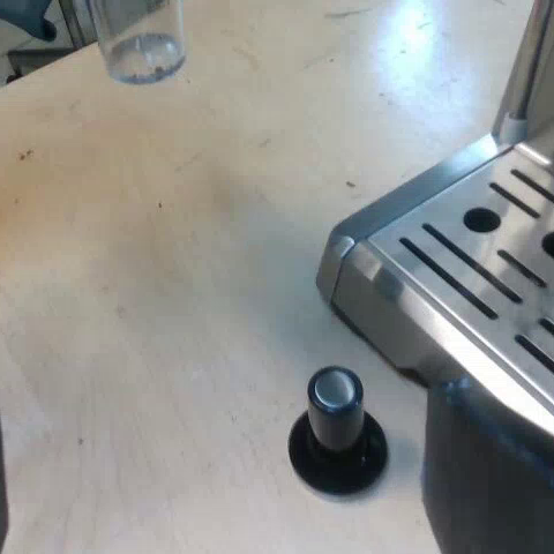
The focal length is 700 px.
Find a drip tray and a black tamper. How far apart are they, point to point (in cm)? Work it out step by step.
Drip tray: at (453, 287), depth ≈ 35.5 cm
Black tamper: at (337, 447), depth ≈ 34.0 cm
Offset across the image ≈ 9.8 cm
Depth offset = 35.5 - 34.0 = 1.5 cm
Distance = sqrt(offset across the image^2 + depth offset^2) = sqrt(9.8^2 + 1.5^2) = 9.9 cm
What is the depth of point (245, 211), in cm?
48.7
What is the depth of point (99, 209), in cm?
51.2
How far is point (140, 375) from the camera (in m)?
0.42
